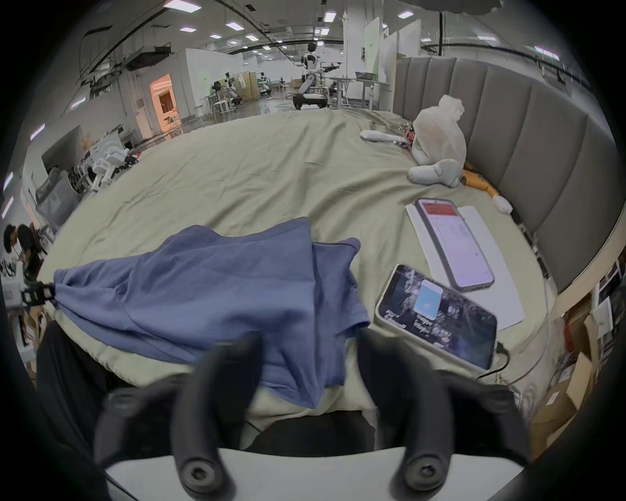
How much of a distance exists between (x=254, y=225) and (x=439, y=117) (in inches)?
17.12

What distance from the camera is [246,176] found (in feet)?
1.08

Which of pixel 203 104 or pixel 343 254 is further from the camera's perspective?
pixel 203 104

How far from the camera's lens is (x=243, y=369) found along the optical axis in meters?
0.07

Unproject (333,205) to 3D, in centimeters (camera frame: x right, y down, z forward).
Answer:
(2.8, -6.6, 26.1)

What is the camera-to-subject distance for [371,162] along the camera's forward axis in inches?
13.90

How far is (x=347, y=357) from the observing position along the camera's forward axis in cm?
13.9

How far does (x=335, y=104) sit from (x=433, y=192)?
13.562ft

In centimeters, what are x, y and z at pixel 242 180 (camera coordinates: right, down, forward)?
(-13.3, -13.4, 31.8)

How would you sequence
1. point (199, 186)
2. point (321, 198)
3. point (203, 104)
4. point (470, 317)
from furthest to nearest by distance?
point (203, 104) → point (199, 186) → point (321, 198) → point (470, 317)

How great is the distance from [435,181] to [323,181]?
23.4 centimetres

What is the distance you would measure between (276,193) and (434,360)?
30.1 centimetres

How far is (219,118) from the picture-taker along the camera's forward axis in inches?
146.16

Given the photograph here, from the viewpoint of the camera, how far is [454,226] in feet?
0.75

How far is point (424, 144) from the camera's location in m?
0.34

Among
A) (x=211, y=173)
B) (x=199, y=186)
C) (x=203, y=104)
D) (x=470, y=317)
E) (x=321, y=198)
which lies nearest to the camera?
(x=470, y=317)

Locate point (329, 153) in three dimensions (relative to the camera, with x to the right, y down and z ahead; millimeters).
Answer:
(36, -219, 380)

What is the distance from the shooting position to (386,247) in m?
0.21

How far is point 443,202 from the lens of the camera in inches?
10.37

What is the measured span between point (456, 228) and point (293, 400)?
0.985 ft

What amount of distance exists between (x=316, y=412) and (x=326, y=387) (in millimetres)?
25

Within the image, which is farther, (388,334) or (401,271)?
(401,271)

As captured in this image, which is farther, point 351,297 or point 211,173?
point 211,173
